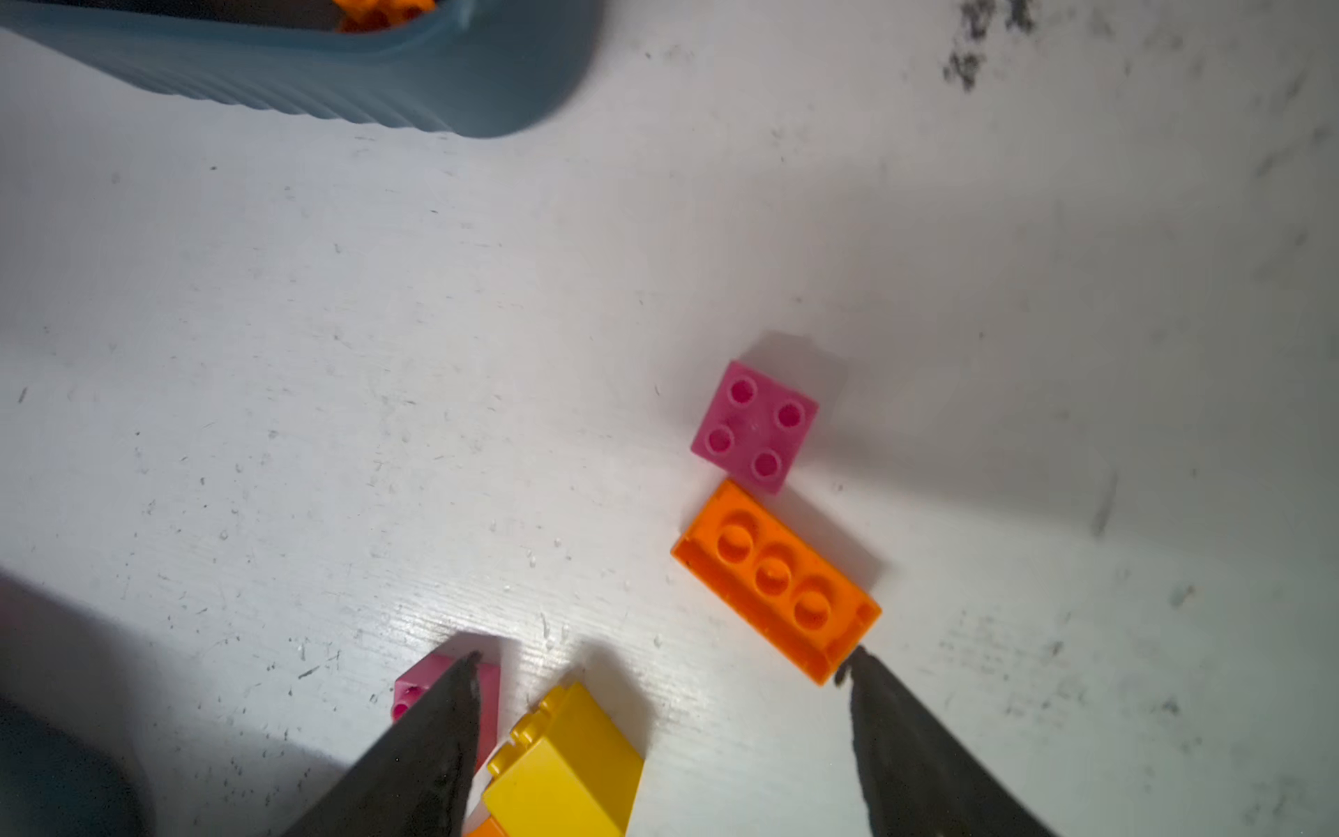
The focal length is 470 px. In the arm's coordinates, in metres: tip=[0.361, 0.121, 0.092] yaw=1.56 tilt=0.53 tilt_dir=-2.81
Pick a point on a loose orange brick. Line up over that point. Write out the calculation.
Loose orange brick: at (775, 579)
Where the gripper would land: (699, 575)
Error right in the image: about 0.025 m
Error up in the image: about -0.002 m
Image right, in the arm's axes = (cos(yaw), sin(yaw)) = (cos(1.56), sin(1.56)) = (0.011, 1.000)
Image up, in the arm's axes = (-sin(yaw), cos(yaw)) = (-1.000, 0.011)
Move = error right * image right + error up * image up = 0.025 * (0.011, 1.000) + (-0.002) * (-1.000, 0.011) = (0.002, 0.025) m
Target = tip + move = (0.361, 0.121) + (0.002, 0.025) = (0.363, 0.146) m
Distance to move = sqrt(0.002^2 + 0.025^2) = 0.025 m
Lined up already (within 0.02 m)? 0.025 >= 0.02, so no
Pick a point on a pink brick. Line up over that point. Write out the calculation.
Pink brick: at (754, 426)
Where the gripper would land: (699, 575)
Error right in the image: about 0.018 m
Error up in the image: about 0.047 m
Image right, in the arm's axes = (cos(yaw), sin(yaw)) = (cos(1.56), sin(1.56)) = (0.011, 1.000)
Image up, in the arm's axes = (-sin(yaw), cos(yaw)) = (-1.000, 0.011)
Move = error right * image right + error up * image up = 0.018 * (0.011, 1.000) + 0.047 * (-1.000, 0.011) = (-0.047, 0.019) m
Target = tip + move = (0.361, 0.121) + (-0.047, 0.019) = (0.314, 0.140) m
Distance to move = sqrt((-0.047)^2 + 0.019^2) = 0.051 m
Lined up already (within 0.02 m)? 0.051 >= 0.02, so no
